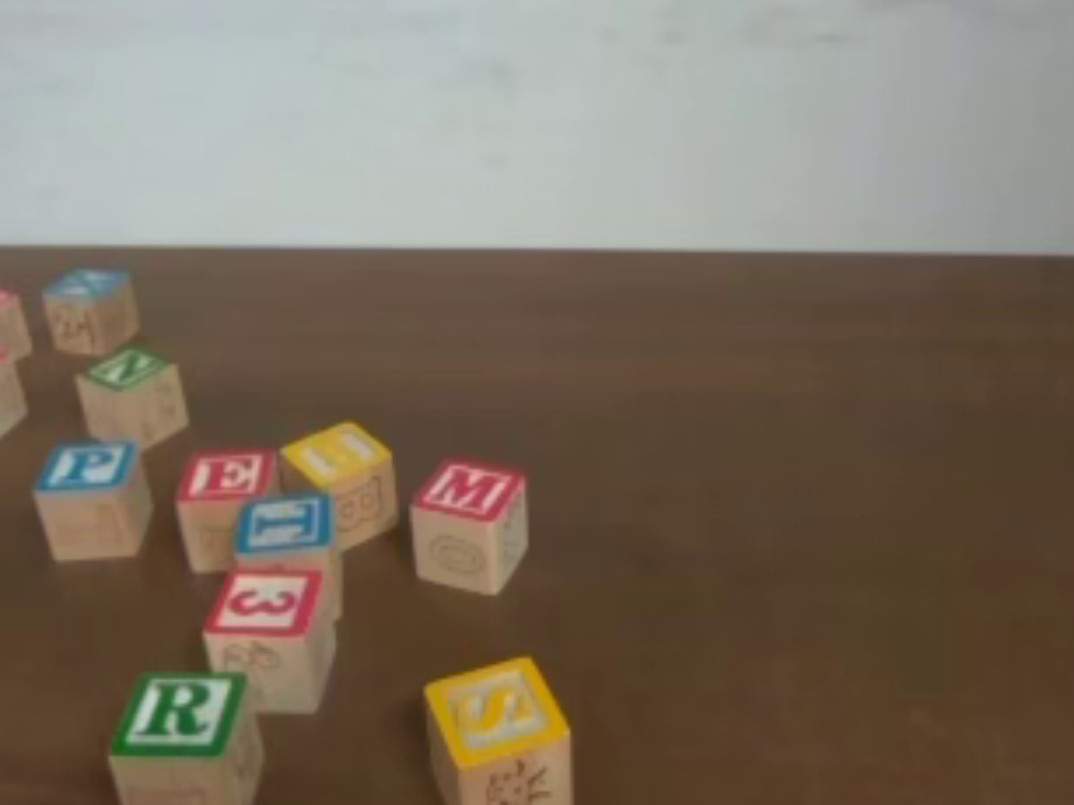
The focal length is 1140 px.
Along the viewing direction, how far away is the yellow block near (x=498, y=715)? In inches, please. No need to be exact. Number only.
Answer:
11
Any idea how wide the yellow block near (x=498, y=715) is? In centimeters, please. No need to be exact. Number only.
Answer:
3
